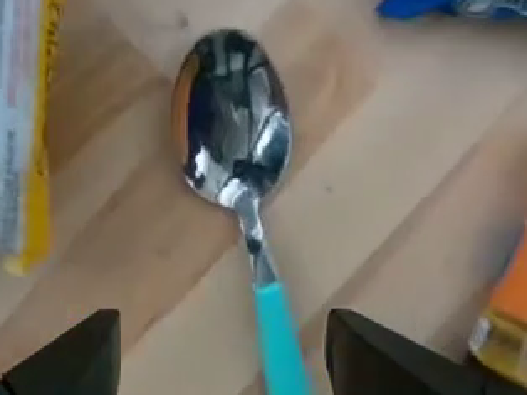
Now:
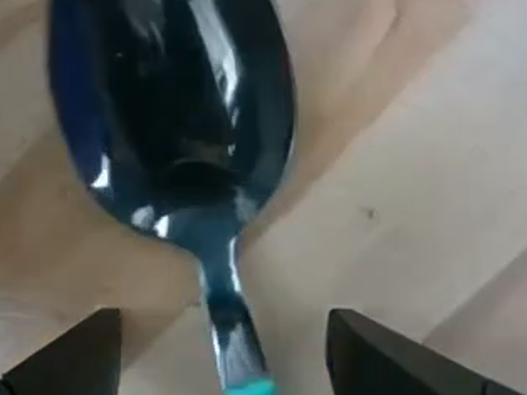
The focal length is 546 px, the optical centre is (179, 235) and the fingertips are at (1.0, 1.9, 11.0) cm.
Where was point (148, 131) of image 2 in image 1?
[222, 143]
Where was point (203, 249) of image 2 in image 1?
[243, 208]
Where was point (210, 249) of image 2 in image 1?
[246, 208]
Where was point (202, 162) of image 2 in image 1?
[243, 159]
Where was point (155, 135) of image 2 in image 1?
[225, 144]
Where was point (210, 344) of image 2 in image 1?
[245, 263]
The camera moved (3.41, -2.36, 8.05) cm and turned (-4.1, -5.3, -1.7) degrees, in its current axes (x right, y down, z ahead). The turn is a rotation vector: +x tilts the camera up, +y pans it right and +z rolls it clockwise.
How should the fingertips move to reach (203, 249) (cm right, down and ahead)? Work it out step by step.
Match in image 1: (243, 208)
Lens distortion: small
With the camera's turn undone = (243, 208) rotated by (4.1, 5.3, 1.7) degrees = (297, 171)
Disparity in x = 297 − 203 = 94 px
Pixels from centre = 297 − 179 = 118 px
Depth = (focal length × move right − pixels from centre × move ahead) ÷ disparity = (546 × 3.41 − 118 × 8.05) ÷ 94 = (1861.86 − 949.9) ÷ 94 = 911.96 ÷ 94 = 9.7 cm
Right of the camera = (x − centre x) × depth ÷ focal length = (203 − 179) × 9.7 ÷ 546 = 0.4 cm
Down from the camera = (y − centre y) × depth ÷ focal length = (249 − 235) × 9.7 ÷ 546 = 0.2 cm
From the fingertips = (right, down, depth) − fingertips = (0.4, 0.2, 9.7) − (1.0, 1.9, 11.0) = (-0.6, -1.7, -1.3) cm
Would the fingertips close on that exact spot? no
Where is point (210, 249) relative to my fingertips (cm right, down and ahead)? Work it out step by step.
Match in image 1: (246, 208)
Lens distortion: small
With the camera's turn undone = (246, 208) rotated by (4.1, 5.3, 1.7) degrees = (300, 171)
Disparity in x = 300 − 210 = 90 px
Pixels from centre = 300 − 179 = 121 px
Depth = (focal length × move right − pixels from centre × move ahead) ÷ disparity = (546 × 3.41 − 121 × 8.05) ÷ 90 = (1861.86 − 974.05) ÷ 90 = 887.81 ÷ 90 = 9.9 cm
Right of the camera = (x − centre x) × depth ÷ focal length = (210 − 179) × 9.9 ÷ 546 = 0.6 cm
Down from the camera = (y − centre y) × depth ÷ focal length = (249 − 235) × 9.9 ÷ 546 = 0.3 cm
From the fingertips = (right, down, depth) − fingertips = (0.6, 0.3, 9.9) − (1.0, 1.9, 11.0) = (-0.4, -1.6, -1.1) cm
Would the fingertips close on that exact spot? no
